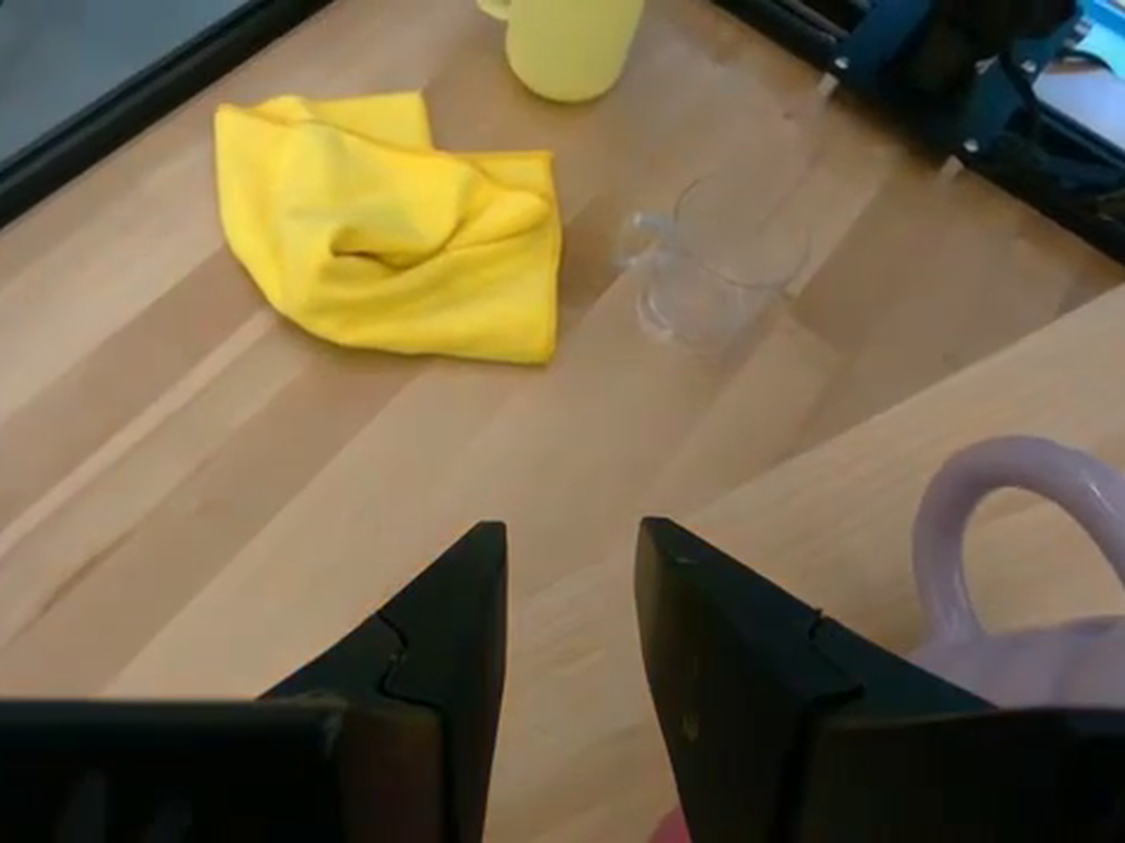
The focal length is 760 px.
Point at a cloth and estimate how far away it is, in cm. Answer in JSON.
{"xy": [390, 232], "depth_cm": 42.7}
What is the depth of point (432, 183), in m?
0.459
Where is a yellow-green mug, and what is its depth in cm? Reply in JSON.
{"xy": [594, 48], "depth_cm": 48.9}
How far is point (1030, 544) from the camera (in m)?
0.273
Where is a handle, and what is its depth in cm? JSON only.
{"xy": [650, 225], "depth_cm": 49.4}
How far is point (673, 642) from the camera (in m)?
0.087
